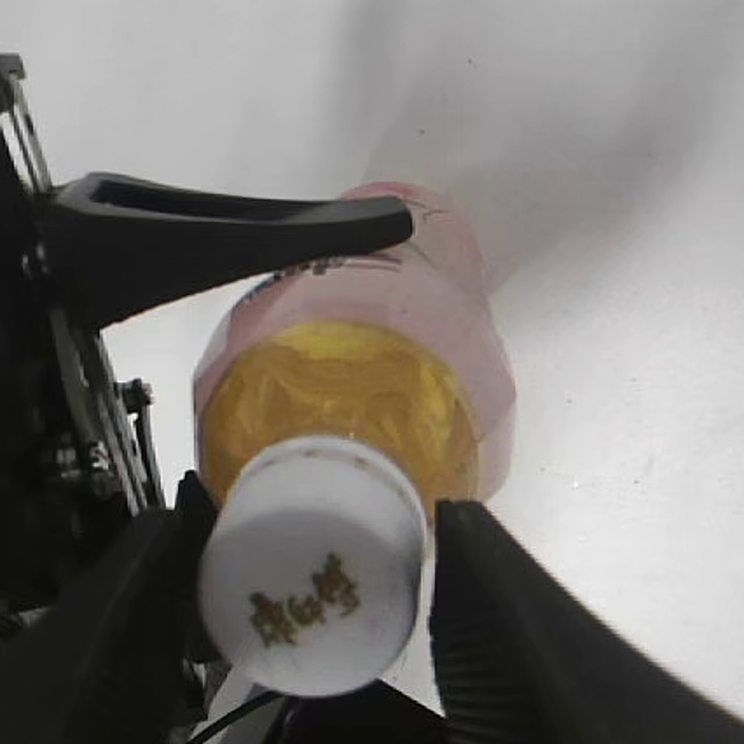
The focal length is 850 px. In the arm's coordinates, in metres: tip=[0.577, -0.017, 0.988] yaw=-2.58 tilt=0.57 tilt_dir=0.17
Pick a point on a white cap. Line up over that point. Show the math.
White cap: at (315, 554)
Going straight down, the gripper lands at: (308, 566)
Gap right in the image ~ 0.005 m
Gap up in the image ~ 0.005 m
Image right, in the arm's axes = (cos(yaw), sin(yaw)) = (cos(-2.58), sin(-2.58)) = (-0.846, -0.533)
Image up, in the arm's axes = (-sin(yaw), cos(yaw)) = (0.533, -0.846)
Move = gap right * image right + gap up * image up = 0.005 * (-0.846, -0.533) + 0.005 * (0.533, -0.846) = (-0.002, -0.007) m
New position = tip + move = (0.577, -0.017) + (-0.002, -0.007) = (0.575, -0.024) m
Distance to move = sqrt((-0.002)**2 + (-0.007)**2) = 0.007 m
Lined up before the move (within 0.02 m)? 0.007 < 0.02, so yes
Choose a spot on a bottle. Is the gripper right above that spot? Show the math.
Bottle: at (353, 392)
Going straight down, the gripper lands at: (308, 566)
Gap right in the image ~ -0.010 m (measured parallel to the ground, though from here the point appears right of the landing spot)
Gap up in the image ~ 0.017 m
Image right, in the arm's axes = (cos(yaw), sin(yaw)) = (cos(-2.58), sin(-2.58)) = (-0.846, -0.533)
Image up, in the arm's axes = (-sin(yaw), cos(yaw)) = (0.533, -0.846)
Move = gap right * image right + gap up * image up = -0.010 * (-0.846, -0.533) + 0.017 * (0.533, -0.846) = (0.018, -0.009) m
New position = tip + move = (0.577, -0.017) + (0.018, -0.009) = (0.595, -0.026) m
Distance to move = sqrt(0.018**2 + (-0.009)**2) = 0.02012 m
Lined up (within 0.02 m)? 0.02012 >= 0.02, so no
